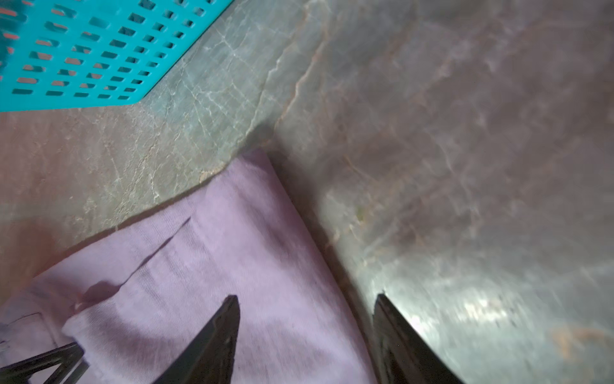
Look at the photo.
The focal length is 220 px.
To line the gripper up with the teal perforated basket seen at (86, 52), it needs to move 12.4 centimetres to the left.
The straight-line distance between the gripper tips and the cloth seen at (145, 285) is 16.7 centimetres.
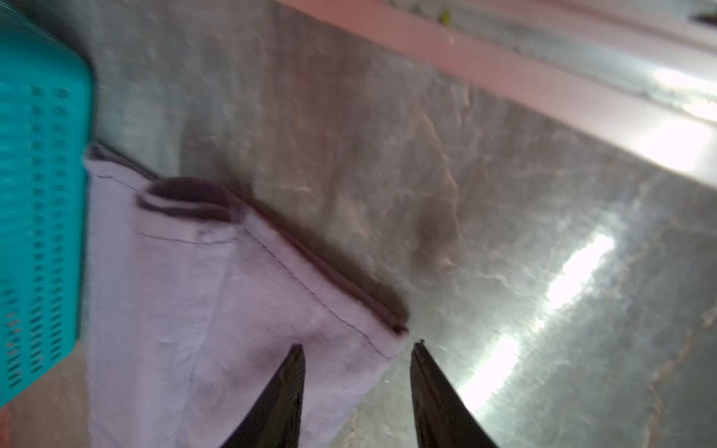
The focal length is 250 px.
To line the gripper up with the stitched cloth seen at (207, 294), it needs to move 8.7 centimetres to the left.
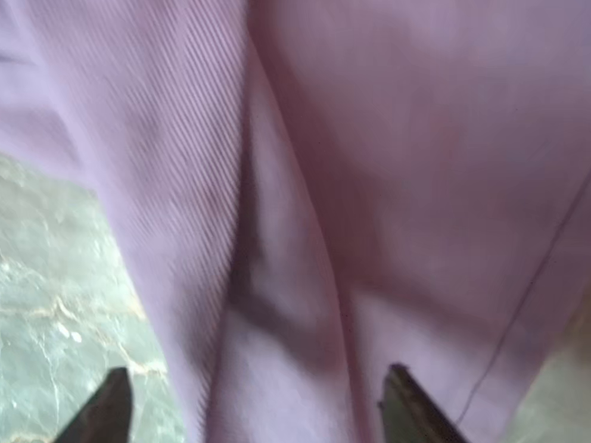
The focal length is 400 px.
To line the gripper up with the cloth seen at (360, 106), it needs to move 3.7 centimetres to the right.
